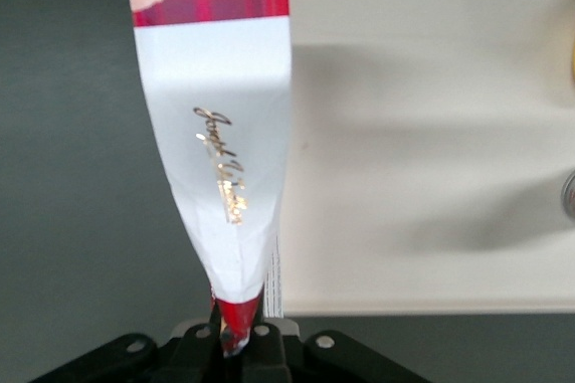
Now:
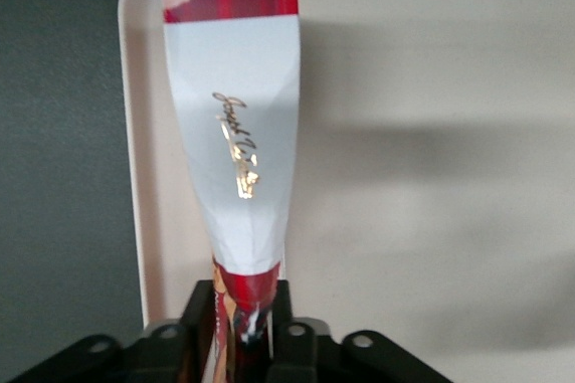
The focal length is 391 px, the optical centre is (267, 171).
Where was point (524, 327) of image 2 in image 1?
[475, 237]
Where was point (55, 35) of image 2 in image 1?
hidden
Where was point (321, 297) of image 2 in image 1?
[333, 211]
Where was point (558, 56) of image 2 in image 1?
[504, 46]
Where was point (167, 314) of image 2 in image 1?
hidden
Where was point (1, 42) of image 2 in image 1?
[120, 27]
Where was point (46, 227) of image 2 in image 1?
[145, 157]
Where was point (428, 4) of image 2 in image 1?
[415, 7]
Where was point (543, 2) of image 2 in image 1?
[494, 8]
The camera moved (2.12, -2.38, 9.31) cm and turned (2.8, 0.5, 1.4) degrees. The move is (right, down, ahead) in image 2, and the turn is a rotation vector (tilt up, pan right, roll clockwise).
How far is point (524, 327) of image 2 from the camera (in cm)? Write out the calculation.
Same point in image 1: (475, 237)
Lens distortion: small
With the camera's turn undone = (475, 237) rotated by (-2.8, -0.5, -1.4) degrees = (474, 251)
Shift in y = 251 - 327 = -76 px
Pixels from centre = 251 - 171 = 80 px
Depth = (focal length · move down - pixels from centre · move ahead) / shift = (391 · (-2.38) - 80 · 9.31) / (-76) = (-930.58 - 744.8) / (-76) = -1675.38 / (-76) = 22.0 cm
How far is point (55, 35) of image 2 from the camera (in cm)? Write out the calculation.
Same point in image 1: hidden, so can't triangulate
Depth by eye ≈ 19.3 cm
